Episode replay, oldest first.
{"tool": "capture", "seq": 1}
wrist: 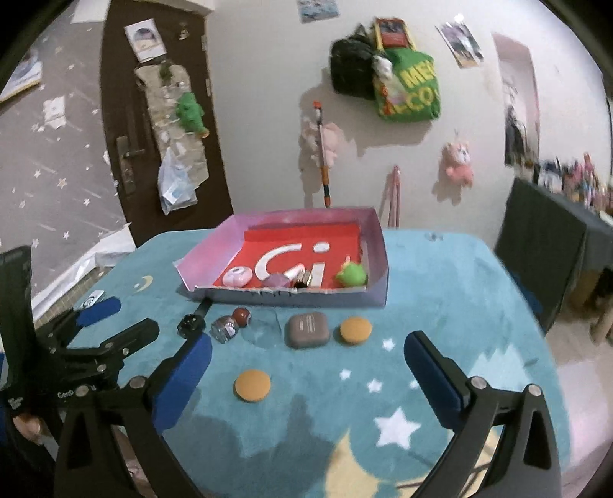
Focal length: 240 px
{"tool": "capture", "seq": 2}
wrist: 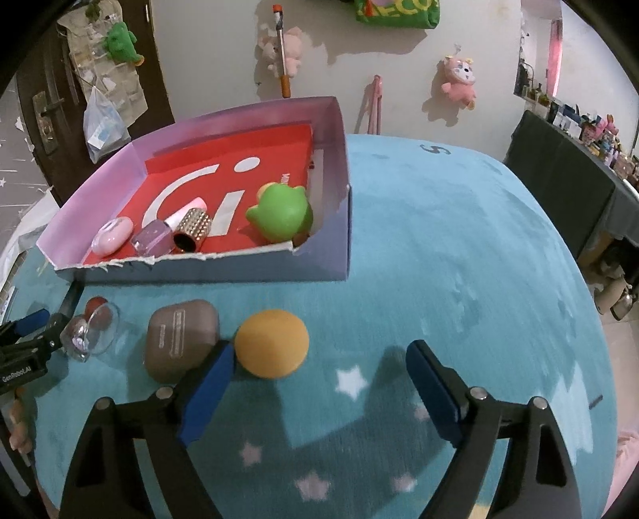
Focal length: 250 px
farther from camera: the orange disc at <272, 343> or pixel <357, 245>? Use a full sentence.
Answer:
Of the orange disc at <272, 343> and pixel <357, 245>, the one sitting further away is pixel <357, 245>.
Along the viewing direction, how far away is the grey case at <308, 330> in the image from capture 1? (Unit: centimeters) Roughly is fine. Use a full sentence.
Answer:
The camera sees the grey case at <308, 330> in the image from capture 1 at a depth of 27 centimetres.
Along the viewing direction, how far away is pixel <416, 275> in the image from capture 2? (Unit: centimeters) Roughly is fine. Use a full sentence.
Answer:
The distance between the lens and pixel <416, 275> in the image from capture 2 is 15 centimetres.
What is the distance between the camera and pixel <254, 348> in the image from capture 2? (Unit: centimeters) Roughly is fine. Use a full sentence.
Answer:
The estimated depth of pixel <254, 348> in the image from capture 2 from the camera is 11 centimetres.
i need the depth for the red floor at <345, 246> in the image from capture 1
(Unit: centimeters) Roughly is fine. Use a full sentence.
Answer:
In camera coordinates, the red floor at <345, 246> in the image from capture 1 has a depth of 46 centimetres.
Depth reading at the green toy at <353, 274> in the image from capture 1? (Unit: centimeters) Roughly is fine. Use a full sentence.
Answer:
By my estimate, the green toy at <353, 274> in the image from capture 1 is 33 centimetres from the camera.
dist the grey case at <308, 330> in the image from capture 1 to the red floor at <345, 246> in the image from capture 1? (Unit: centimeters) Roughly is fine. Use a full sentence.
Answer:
A string stretched from the grey case at <308, 330> in the image from capture 1 to the red floor at <345, 246> in the image from capture 1 would measure 23 centimetres.
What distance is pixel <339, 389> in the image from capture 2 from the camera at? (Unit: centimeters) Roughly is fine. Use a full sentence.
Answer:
Pixel <339, 389> in the image from capture 2 sits 11 centimetres from the camera.
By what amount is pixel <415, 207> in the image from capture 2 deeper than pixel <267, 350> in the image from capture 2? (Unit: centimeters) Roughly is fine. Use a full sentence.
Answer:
The depth offset of pixel <415, 207> in the image from capture 2 relative to pixel <267, 350> in the image from capture 2 is 9 centimetres.
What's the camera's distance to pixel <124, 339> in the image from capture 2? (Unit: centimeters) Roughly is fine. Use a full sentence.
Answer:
Seen from the camera, pixel <124, 339> in the image from capture 2 lies at a depth of 13 centimetres.
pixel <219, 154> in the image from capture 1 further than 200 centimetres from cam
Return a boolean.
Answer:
False
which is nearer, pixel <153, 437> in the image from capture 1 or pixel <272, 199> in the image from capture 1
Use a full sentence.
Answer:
Of pixel <272, 199> in the image from capture 1 and pixel <153, 437> in the image from capture 1, the one nearer the lens is pixel <153, 437> in the image from capture 1.
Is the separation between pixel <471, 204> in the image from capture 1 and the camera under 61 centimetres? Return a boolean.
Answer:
False
